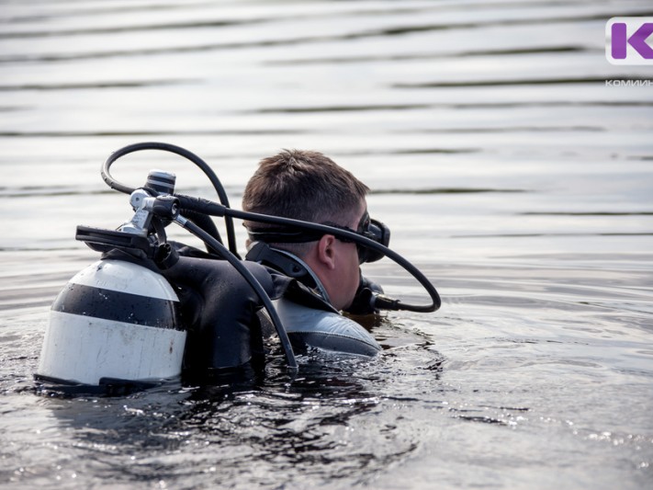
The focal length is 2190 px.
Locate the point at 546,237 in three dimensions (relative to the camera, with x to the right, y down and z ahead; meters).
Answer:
(1.43, -0.05, 14.20)

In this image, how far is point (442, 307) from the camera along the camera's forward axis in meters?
11.0

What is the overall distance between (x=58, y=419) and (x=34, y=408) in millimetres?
258

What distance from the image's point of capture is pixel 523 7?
3270 cm

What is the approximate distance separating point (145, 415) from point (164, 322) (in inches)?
16.6

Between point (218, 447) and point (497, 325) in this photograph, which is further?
point (497, 325)

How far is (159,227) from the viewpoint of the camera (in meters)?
7.34

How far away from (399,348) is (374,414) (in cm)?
222

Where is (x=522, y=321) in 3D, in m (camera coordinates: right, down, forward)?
(0.90, 0.35, 10.07)

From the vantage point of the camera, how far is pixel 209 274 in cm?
761

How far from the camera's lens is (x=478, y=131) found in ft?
66.7

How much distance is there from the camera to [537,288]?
11.7 meters

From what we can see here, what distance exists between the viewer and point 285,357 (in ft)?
25.7

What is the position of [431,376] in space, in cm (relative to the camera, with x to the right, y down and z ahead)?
(38, 47, 789)

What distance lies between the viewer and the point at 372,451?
6.22 meters

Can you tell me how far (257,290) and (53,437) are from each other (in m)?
1.08

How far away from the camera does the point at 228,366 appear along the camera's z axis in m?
7.44

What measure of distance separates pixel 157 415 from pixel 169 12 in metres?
30.6

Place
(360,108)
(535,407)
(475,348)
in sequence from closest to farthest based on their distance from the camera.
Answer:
(535,407) < (475,348) < (360,108)

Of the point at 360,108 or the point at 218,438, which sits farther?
the point at 360,108

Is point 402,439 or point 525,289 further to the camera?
point 525,289

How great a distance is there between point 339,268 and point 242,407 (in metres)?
1.92

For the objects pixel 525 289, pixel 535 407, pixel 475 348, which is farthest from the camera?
pixel 525 289
